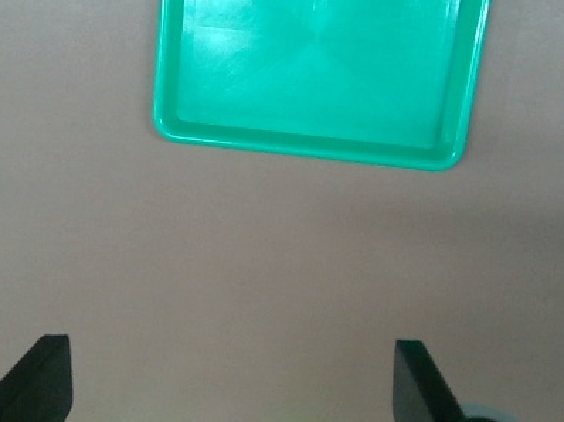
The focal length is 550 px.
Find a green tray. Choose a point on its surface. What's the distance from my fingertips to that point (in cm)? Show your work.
Where the fingertips would meet: pixel (233, 372), depth ≈ 16.4 cm
Green tray: pixel (328, 33), depth ≈ 59.1 cm
Forward = object depth - fingertip depth = 59.1 - 16.4 = 42.7 cm
Right of the fingertips ≈ 7.5 cm
Down from the fingertips ≈ -20.4 cm
Total distance = sqrt(forward^2 + right^2 + down^2) = sqrt(42.7^2 + 7.5^2 + (-20.4)^2) = 47.9 cm
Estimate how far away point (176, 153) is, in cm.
62.6
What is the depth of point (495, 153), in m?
0.612
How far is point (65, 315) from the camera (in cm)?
67.6
